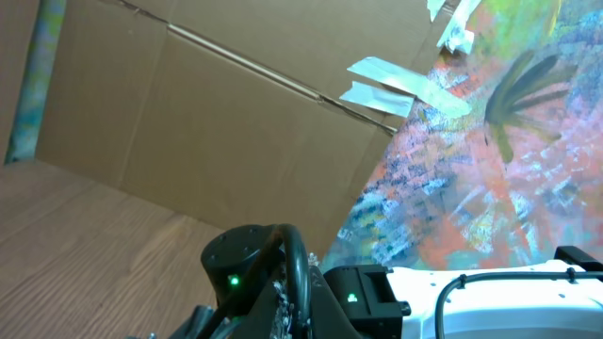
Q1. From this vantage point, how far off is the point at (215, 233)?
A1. ~820 mm

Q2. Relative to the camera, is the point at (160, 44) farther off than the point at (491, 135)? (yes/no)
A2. no

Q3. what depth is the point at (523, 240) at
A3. ~929 mm

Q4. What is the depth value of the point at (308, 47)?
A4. ~711 mm

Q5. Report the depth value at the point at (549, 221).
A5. ~912 mm

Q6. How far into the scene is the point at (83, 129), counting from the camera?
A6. ~744 mm

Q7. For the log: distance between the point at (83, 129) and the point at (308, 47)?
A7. ~583 mm

